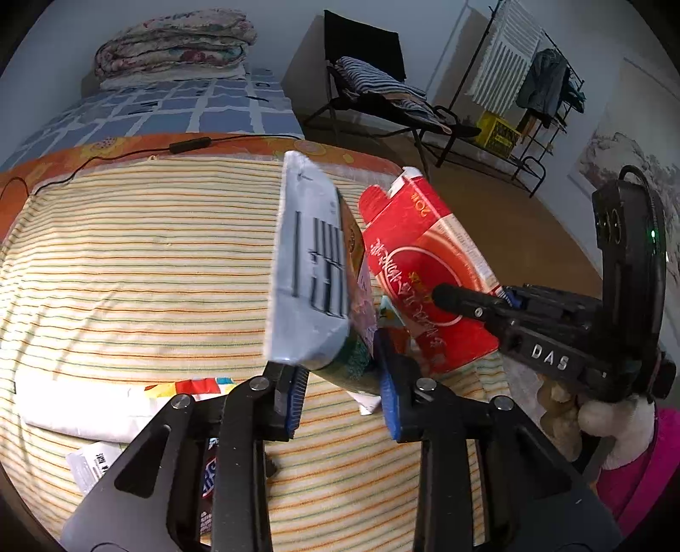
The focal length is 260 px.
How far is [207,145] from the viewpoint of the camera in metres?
0.34

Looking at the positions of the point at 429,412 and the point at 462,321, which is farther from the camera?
the point at 462,321

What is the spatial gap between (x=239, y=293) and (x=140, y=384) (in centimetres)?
10.6

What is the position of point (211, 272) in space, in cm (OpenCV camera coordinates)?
(-10.6, 0.4, 19.8)

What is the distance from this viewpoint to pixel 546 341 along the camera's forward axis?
85 mm

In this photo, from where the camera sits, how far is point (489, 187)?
1.71m

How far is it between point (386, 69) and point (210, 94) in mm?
1058

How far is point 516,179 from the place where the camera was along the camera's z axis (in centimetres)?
234.2

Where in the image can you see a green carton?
(315, 272)

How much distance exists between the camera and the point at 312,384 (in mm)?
169

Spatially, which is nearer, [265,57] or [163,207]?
[163,207]

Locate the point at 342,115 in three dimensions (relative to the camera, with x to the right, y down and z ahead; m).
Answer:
(0.016, -1.061, 1.607)

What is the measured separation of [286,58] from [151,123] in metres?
1.21

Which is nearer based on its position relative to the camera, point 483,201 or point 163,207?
point 163,207

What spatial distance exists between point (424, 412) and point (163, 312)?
0.600 ft

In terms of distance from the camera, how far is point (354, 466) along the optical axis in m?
0.14

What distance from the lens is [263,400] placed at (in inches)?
2.79

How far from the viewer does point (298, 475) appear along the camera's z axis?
0.408ft
